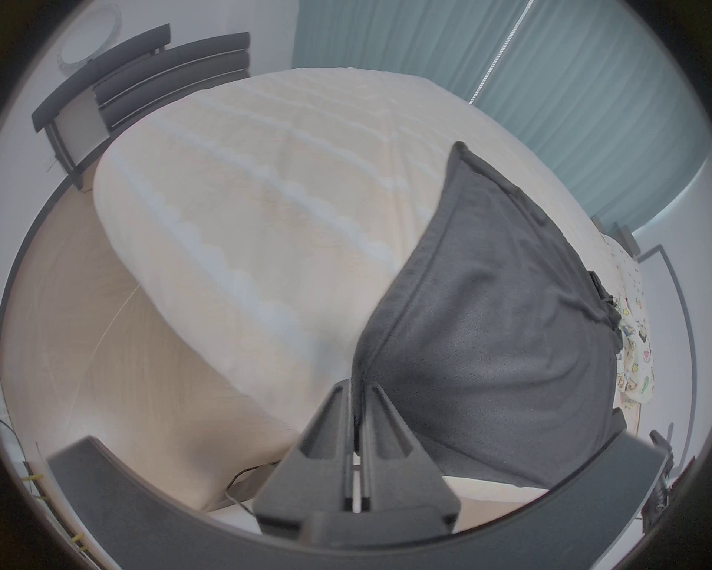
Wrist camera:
[INFO] camera depth of the point at column 206, row 307 (cm): 9.5
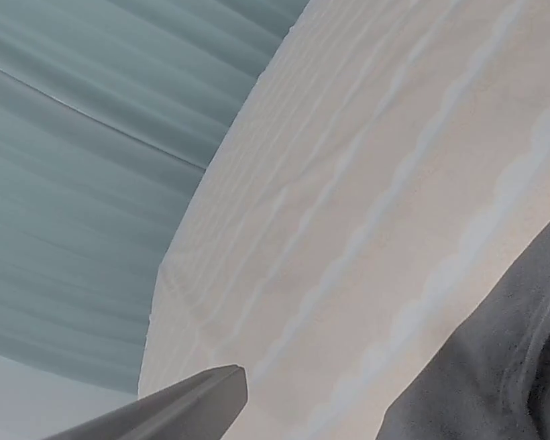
[INFO] camera depth of the point at column 147, row 190 (cm): 152.3
